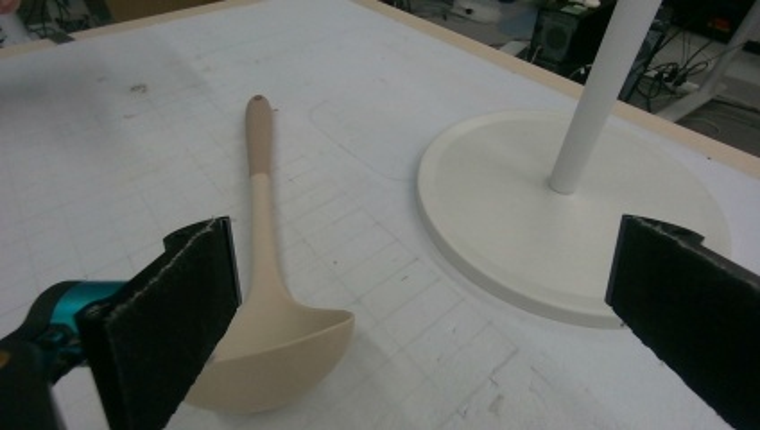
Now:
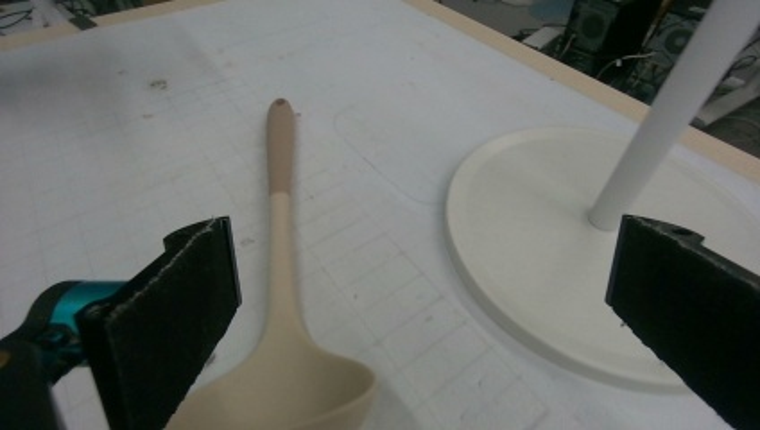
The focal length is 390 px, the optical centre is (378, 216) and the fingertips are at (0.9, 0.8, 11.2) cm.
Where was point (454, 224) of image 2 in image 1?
[425, 197]
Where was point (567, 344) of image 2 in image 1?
[533, 290]
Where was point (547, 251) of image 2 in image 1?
[512, 214]
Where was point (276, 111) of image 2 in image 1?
[254, 106]
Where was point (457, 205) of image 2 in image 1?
[428, 180]
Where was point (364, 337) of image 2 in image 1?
[344, 297]
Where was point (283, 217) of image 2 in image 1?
[263, 198]
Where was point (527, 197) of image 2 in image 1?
[493, 170]
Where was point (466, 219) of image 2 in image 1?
[436, 190]
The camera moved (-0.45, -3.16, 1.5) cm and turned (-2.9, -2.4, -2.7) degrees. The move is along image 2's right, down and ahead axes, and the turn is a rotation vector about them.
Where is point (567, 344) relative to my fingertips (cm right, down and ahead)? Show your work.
Match in image 1: (533, 290)
Lens distortion: small
With the camera's turn undone = (533, 290) rotated by (2.9, 2.4, 2.7) degrees = (548, 278)
Disparity in y = 278 - 344 = -66 px
Pixels from centre = 278 - 216 = 62 px
Depth = (focal length * move down - pixels from centre * move ahead) / disparity = (390 * (-3.16) - 62 * 1.5) / (-66) = (-1232.4 - 93) / (-66) = -1325.4 / (-66) = 20.1 cm
Right of the camera ~ 9.8 cm
Down from the camera ~ 6.7 cm
From the fingertips = (right, down, depth) - fingertips = (9.8, 6.7, 20.1) - (0.9, 0.8, 11.2) = (8.9, 5.9, 8.9) cm
Would closing now pinch that exact spot? no
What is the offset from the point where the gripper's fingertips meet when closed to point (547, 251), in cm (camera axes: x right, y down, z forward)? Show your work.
Match in image 1: (512, 214)
Lens distortion: small
With the camera's turn undone = (512, 214) rotated by (2.9, 2.4, 2.7) degrees = (531, 201)
Disparity in y = 201 - 251 = -50 px
Pixels from centre = 201 - 216 = -15 px
Depth = (focal length * move down - pixels from centre * move ahead) / disparity = (390 * (-3.16) - (-15) * 1.5) / (-50) = (-1232.4 - (-22.5)) / (-50) = -1209.9 / (-50) = 24.2 cm
Right of the camera = (x - centre x) * depth / focal length = (547 - 378) * 24.2 / 390 = 10.5 cm
Down from the camera = (y - centre y) * depth / focal length = (251 - 216) * 24.2 / 390 = 2.2 cm
From the fingertips = (right, down, depth) - fingertips = (10.5, 2.2, 24.2) - (0.9, 0.8, 11.2) = (9.6, 1.4, 13.0) cm
Would closing now pinch that exact spot? no
